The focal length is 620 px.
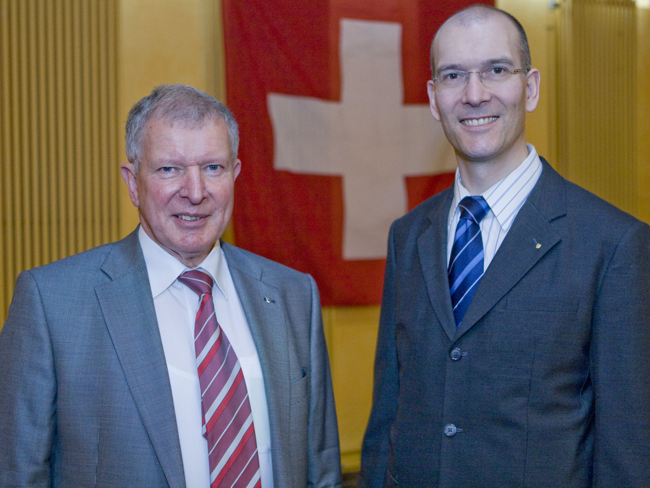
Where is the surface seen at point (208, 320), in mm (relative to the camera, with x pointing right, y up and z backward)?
(-259, -170, -1374)

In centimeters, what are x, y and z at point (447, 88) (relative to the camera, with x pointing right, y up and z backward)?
(29, 37, -149)

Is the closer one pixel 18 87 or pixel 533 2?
pixel 18 87

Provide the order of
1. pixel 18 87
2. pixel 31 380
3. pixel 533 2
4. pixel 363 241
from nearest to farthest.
pixel 31 380 → pixel 18 87 → pixel 363 241 → pixel 533 2

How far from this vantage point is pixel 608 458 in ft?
4.12

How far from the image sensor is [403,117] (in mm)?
3526

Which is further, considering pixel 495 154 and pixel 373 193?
pixel 373 193

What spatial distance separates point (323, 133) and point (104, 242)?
48.9 inches

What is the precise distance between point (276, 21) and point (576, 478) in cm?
254

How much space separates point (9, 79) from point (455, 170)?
2.39 m

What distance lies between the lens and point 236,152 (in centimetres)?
148

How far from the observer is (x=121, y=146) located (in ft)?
10.1

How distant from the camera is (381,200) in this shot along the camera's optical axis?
3.48m

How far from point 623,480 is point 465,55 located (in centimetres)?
97

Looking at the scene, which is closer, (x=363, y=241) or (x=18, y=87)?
(x=18, y=87)

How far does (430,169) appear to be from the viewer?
3.60 metres

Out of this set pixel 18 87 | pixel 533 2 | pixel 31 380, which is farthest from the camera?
pixel 533 2

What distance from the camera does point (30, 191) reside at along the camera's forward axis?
116 inches

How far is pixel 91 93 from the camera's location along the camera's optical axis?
9.91 feet

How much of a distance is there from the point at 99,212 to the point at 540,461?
2423 millimetres

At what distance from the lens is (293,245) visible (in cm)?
323

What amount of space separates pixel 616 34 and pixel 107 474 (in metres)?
4.42

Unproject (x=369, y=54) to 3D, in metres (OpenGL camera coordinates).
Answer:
(0.25, 1.05, -3.42)
